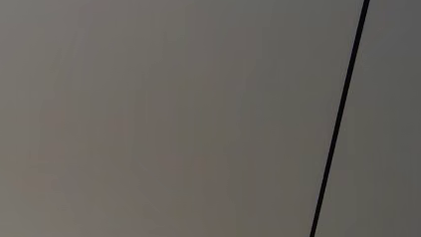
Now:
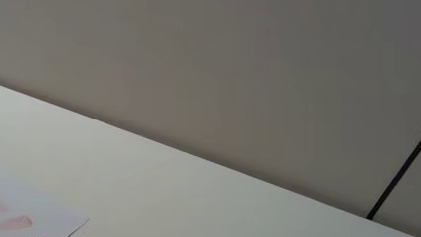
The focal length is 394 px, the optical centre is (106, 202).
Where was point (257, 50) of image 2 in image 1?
[172, 229]
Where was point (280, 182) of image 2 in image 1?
out of view
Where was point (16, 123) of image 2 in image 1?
out of view
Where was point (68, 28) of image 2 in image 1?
[29, 224]
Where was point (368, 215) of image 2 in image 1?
out of view
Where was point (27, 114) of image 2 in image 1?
out of view
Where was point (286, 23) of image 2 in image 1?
[186, 211]
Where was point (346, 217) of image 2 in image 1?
out of view
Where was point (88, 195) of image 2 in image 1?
out of view
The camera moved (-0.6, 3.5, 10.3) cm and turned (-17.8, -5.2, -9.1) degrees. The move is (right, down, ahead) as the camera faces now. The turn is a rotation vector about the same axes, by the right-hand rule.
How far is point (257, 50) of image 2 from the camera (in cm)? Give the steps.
Same point in image 1: (172, 229)
Lens distortion: small
Corrected for the turn = (172, 229) rotated by (17.8, 5.2, 9.1) degrees = (216, 118)
Parallax in y = 118 − 50 = 68 px
Pixels from centre = 118 − 202 = -84 px
Depth = (focal length × move down − pixels from centre × move ahead) ÷ parallax = (394 × 3.5 − (-84) × 10.3) ÷ 68 = (1379 − (-865.2)) ÷ 68 = 2244.2 ÷ 68 = 33.0 cm
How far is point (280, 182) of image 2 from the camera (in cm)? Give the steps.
Same point in image 1: out of view, so can't triangulate
Estimated depth ≈ 37.8 cm
